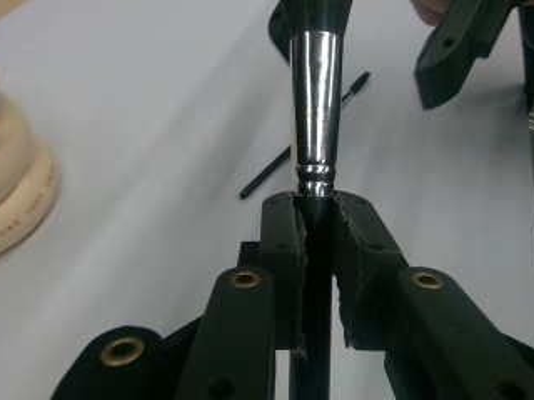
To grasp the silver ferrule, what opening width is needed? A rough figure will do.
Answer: 0.01m
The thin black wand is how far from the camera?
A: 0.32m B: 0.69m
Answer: A: 0.32m
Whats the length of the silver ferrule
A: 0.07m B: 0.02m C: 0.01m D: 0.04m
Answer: D: 0.04m
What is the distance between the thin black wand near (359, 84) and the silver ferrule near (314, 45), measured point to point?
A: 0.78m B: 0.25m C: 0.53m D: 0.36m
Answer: B: 0.25m
